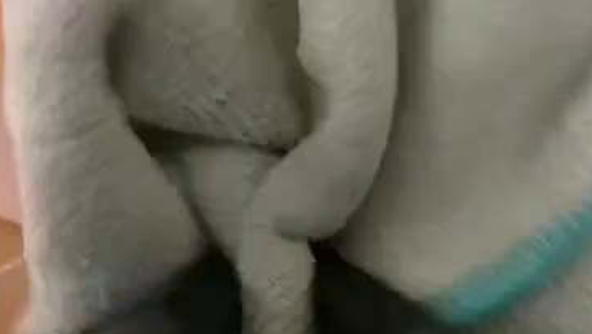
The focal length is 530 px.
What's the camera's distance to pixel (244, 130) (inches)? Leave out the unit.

3.5

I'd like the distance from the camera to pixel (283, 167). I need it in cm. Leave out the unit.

8.9

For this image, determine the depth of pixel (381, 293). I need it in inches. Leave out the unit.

3.3

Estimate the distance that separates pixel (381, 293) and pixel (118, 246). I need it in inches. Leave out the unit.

1.6

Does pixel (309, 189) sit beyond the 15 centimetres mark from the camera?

No

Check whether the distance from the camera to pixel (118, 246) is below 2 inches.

No

